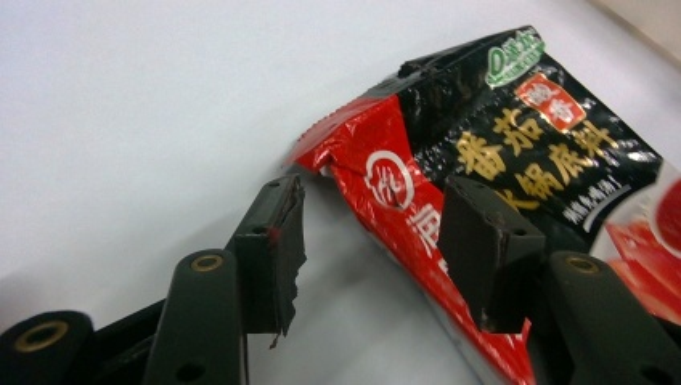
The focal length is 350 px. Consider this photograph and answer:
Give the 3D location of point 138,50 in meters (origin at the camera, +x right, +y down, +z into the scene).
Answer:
(-0.106, -0.075, 0.181)

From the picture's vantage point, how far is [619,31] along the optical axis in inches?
9.36

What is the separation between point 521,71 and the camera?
0.17 m

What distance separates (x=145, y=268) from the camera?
13.8cm

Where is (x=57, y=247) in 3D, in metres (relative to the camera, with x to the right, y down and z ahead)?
(-0.112, 0.022, 0.136)

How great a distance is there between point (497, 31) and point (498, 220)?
0.633 ft

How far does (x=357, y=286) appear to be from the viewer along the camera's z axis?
145 millimetres

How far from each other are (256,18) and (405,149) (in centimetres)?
12.4

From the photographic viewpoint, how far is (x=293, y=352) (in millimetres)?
132

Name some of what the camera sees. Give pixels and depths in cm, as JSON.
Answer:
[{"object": "pouch", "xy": [482, 161], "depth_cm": 15.6}]

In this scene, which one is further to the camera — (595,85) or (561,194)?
(595,85)

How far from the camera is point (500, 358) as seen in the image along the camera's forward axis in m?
0.11

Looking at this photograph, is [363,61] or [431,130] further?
[363,61]

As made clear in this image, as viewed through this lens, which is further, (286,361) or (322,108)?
(322,108)

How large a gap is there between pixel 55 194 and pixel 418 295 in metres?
0.16

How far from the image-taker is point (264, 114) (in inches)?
6.87

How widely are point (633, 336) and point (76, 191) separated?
184mm

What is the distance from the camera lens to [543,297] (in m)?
0.07
